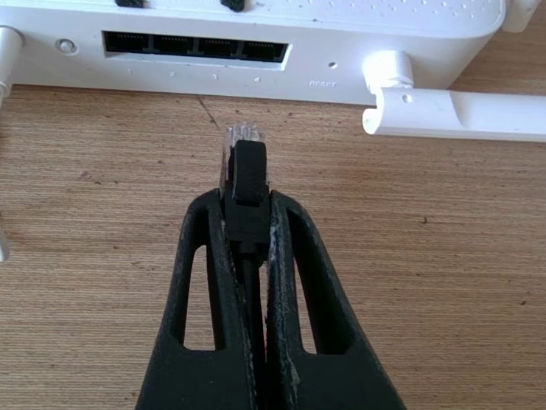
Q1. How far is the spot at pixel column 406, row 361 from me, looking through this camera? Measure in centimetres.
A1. 15

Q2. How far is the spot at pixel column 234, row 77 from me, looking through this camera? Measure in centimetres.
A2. 17

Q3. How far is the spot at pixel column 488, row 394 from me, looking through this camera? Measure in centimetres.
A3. 15

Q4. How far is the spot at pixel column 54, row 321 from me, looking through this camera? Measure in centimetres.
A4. 13

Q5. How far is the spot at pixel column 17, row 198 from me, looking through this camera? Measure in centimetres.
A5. 14

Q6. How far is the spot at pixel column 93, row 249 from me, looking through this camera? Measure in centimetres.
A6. 14

